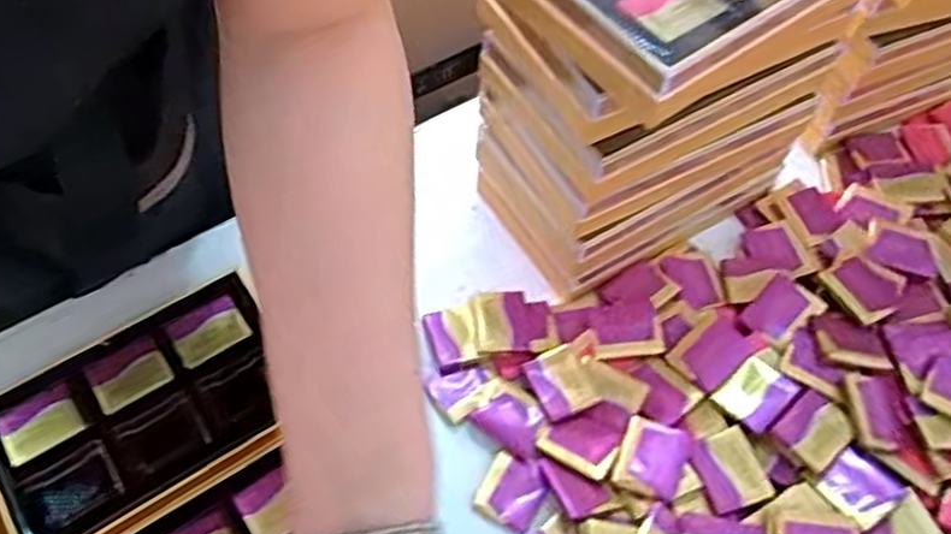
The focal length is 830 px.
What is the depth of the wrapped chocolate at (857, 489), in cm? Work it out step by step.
Edges: (831, 464), (891, 512)
Physical span ≈ 4.0 cm
Span in the image = √((891 - 831)² + (512 - 464)²) = 77 px
Depth = focal length · physical span / span in the image = 830 · 4.0 / 77 = 43.1 cm
